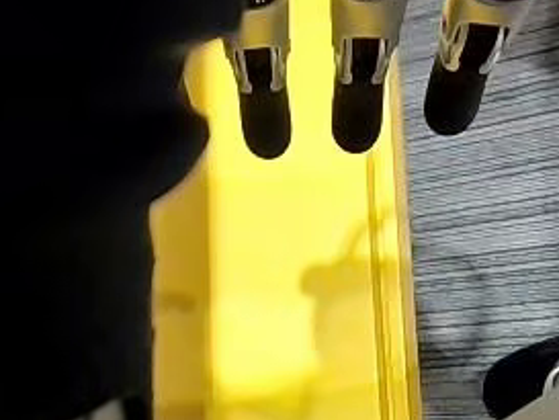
Between the point at (349, 64) and the point at (173, 150), how far is it, in cm? Approximately 10.0 cm
Is the point at (363, 64) more distant from the camera than 23 cm? Write 1 for yes and 0 for no. 0
Give me the range from the camera to the point at (173, 150). Measure in cm. Approximately 5.8 cm
Looking at this photo, is the point at (512, 343) farther from the camera than the point at (87, 386)? Write 1 for yes and 0 for no. 1
Does the gap between the lens and the point at (349, 64) exceed 34 cm? Write 1 for yes and 0 for no. 0
